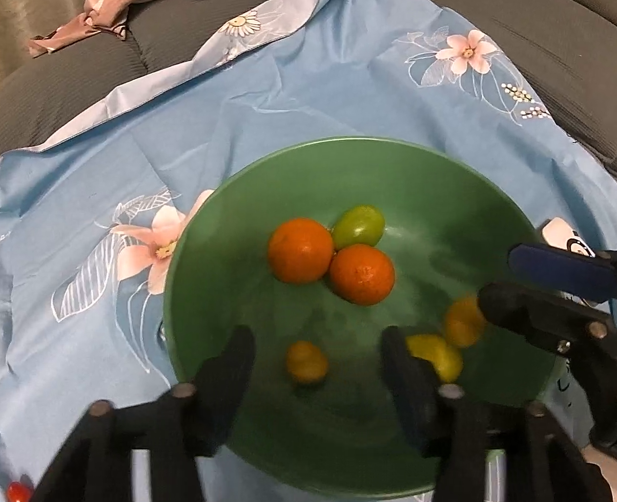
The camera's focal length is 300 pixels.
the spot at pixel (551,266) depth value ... 9.7 cm
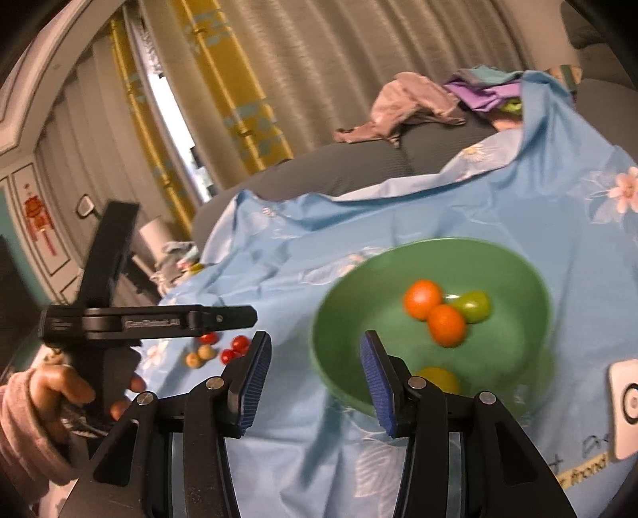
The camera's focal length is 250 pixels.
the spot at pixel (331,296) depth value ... 24.1 cm
